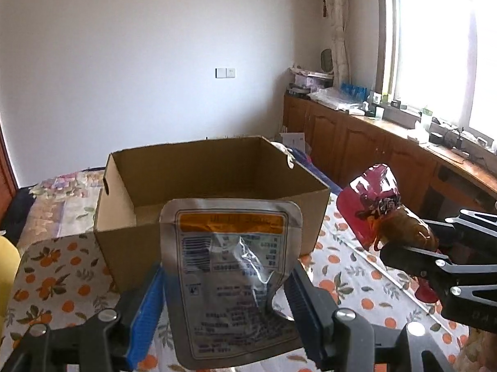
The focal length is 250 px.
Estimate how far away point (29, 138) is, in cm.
152.9
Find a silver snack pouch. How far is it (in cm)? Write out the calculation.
Position in the image: (228, 252)
Edge pixels: (165, 284), (282, 284)
Span in the image = 282 - 165 = 117 px
True span: about 5.1 cm
Depth = focal length * true span / span in the image = 250 * 5.1 / 117 = 10.9 cm
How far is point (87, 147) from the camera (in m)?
1.784
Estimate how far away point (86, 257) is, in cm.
36.5
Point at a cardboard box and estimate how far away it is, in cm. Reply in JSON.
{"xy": [241, 168], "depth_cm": 52.4}
